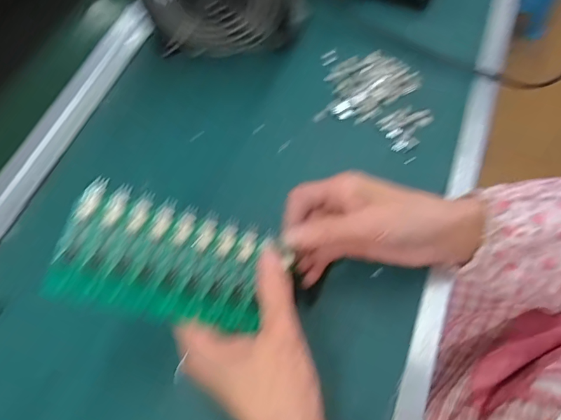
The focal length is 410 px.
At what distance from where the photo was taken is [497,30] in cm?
57.9

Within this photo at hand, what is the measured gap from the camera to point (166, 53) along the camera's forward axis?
1.462ft

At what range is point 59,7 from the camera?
0.500 m

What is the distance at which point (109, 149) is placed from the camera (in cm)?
42.4

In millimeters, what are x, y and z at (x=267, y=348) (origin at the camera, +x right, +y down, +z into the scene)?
(-8, 80, 238)

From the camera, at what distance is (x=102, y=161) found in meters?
0.420

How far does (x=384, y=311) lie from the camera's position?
0.327 meters

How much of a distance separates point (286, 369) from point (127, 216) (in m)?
0.131

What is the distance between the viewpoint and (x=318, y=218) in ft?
0.935

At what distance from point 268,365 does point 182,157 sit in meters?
0.262

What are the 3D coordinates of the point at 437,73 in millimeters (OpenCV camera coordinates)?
(159, -138, 407)

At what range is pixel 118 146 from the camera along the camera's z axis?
427 mm

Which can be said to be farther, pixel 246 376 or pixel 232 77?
pixel 232 77

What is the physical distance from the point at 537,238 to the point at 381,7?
32.3 cm

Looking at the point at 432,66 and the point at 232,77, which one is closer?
the point at 432,66

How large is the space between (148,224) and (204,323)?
69 millimetres

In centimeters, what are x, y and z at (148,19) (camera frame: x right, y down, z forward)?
(-13.1, -19.1, 41.8)

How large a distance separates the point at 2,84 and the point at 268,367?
1.606 ft

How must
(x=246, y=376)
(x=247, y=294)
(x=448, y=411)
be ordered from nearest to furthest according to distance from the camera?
1. (x=246, y=376)
2. (x=247, y=294)
3. (x=448, y=411)

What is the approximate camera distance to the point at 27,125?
527 millimetres

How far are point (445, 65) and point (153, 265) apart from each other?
1.108 feet

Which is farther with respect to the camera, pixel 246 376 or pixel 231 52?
pixel 231 52

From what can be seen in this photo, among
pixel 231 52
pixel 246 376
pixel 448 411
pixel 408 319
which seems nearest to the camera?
pixel 246 376
